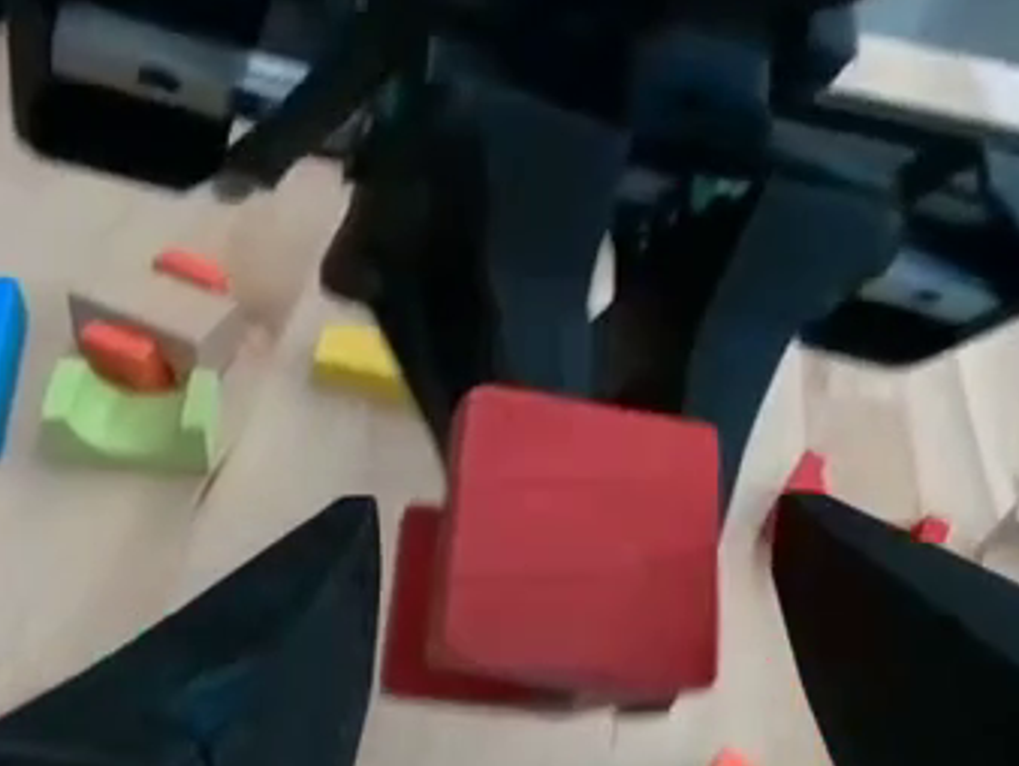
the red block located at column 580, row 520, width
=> 2.9cm
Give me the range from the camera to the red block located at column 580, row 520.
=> 10.4cm
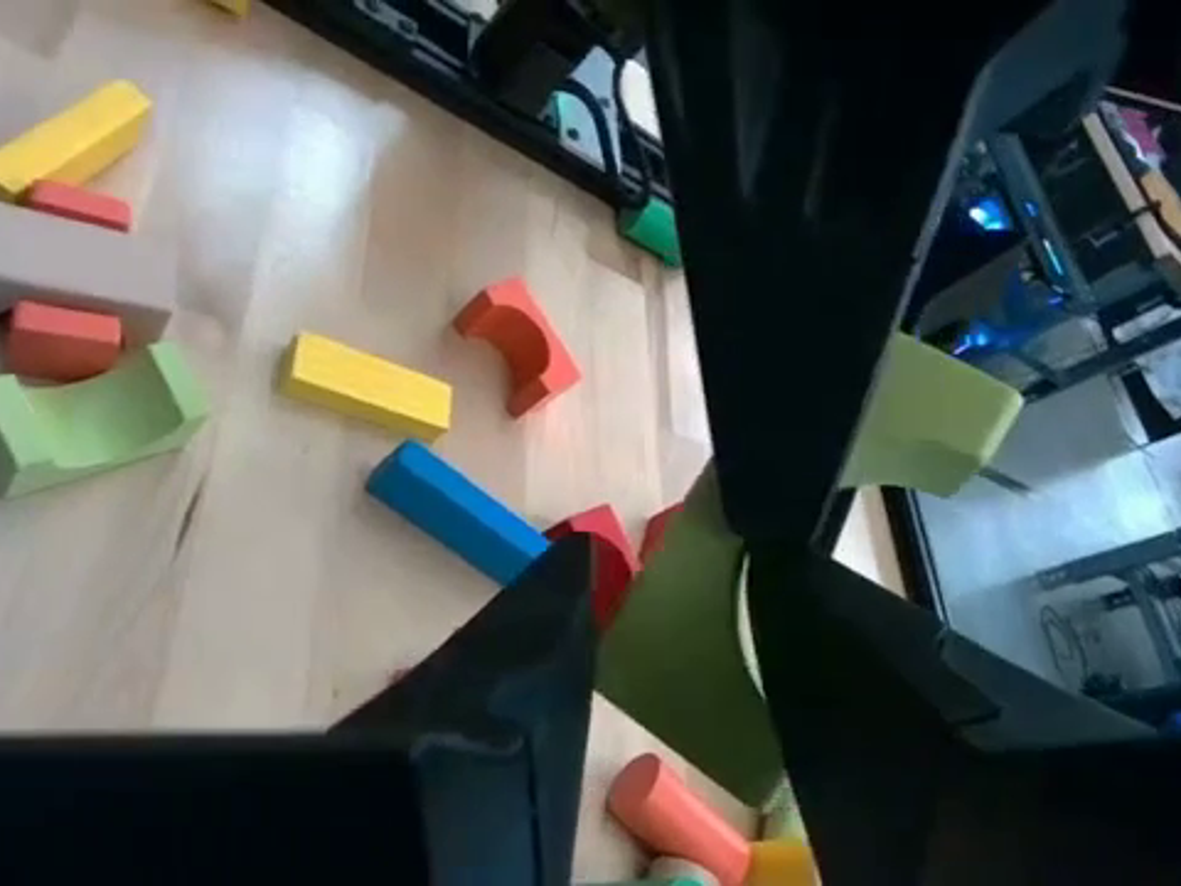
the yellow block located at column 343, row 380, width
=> 2.6cm
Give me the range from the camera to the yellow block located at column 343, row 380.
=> 32.9cm
